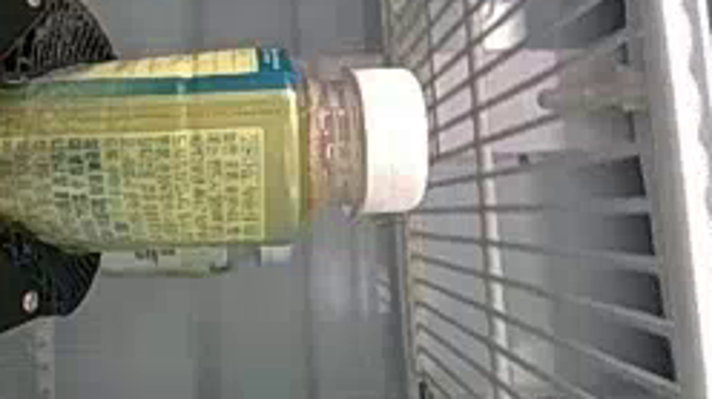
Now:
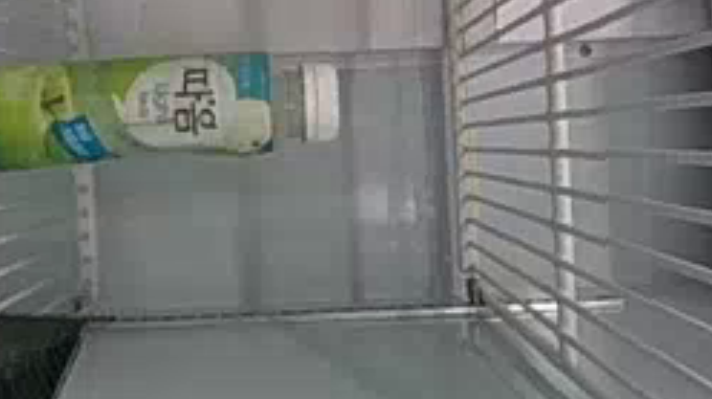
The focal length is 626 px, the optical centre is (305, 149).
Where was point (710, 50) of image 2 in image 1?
[634, 160]
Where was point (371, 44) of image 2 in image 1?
hidden
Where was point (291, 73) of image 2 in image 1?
hidden
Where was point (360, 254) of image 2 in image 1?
[315, 356]
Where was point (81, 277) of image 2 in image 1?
[38, 387]
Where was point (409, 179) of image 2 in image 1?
[361, 281]
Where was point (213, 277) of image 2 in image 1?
[171, 382]
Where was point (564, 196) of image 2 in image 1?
[498, 315]
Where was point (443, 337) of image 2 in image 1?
out of view
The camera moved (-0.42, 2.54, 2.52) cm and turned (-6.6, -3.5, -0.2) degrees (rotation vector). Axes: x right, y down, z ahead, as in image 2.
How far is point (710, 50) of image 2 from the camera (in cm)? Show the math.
Match in image 1: (634, 160)
Lens distortion: small
Without the rotation = (634, 160) rotated by (6.6, 3.5, 0.2) degrees = (686, 88)
Disparity in y = 88 - 50 = 38 px
Pixels from centre = 88 - 149 = -61 px
Depth = (focal length * move down - pixels from centre * move ahead) / disparity = (626 * 2.54 - (-61) * 2.52) / 38 = (1590.04 - (-153.72)) / 38 = 1743.76 / 38 = 45.9 cm
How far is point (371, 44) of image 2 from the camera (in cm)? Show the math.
Match in image 1: hidden, so can't triangulate
Depth by eye: about 46.0 cm
